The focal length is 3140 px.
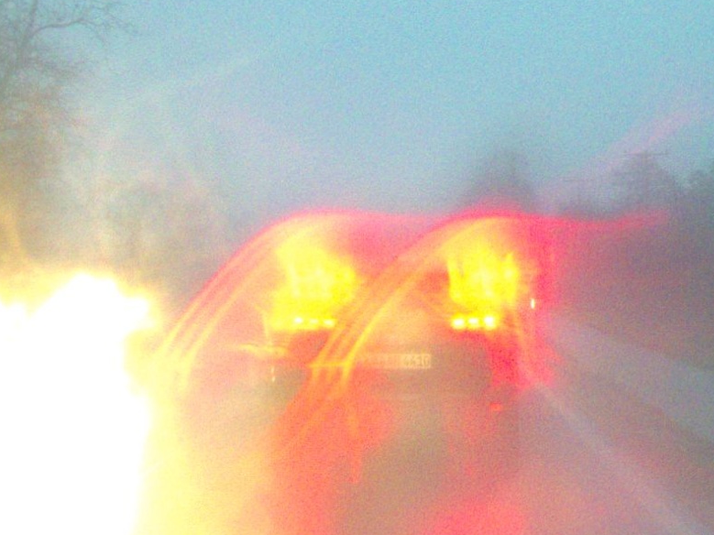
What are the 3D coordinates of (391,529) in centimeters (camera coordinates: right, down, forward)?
(23, 175, 2103)

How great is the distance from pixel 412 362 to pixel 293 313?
2.81 feet

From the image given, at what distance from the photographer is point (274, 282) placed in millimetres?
20997

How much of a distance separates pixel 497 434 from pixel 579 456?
1.86 ft

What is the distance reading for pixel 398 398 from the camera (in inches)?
820

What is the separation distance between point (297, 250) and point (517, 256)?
1483mm

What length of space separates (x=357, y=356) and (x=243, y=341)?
0.78m

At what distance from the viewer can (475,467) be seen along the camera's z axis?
2092 centimetres

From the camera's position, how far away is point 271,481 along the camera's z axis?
2089 cm

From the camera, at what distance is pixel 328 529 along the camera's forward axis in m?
21.0

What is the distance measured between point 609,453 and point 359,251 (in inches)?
83.9

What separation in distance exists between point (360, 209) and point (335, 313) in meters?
0.71

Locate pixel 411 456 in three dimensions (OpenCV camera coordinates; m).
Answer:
(0.36, 1.25, 20.86)

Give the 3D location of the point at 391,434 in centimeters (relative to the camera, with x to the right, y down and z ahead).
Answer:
(23, 111, 2086)

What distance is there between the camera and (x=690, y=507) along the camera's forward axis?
1942cm

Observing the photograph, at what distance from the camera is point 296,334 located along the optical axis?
20.9 m

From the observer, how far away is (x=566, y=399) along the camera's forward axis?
68.6ft

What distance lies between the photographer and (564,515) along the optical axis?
20.7 metres
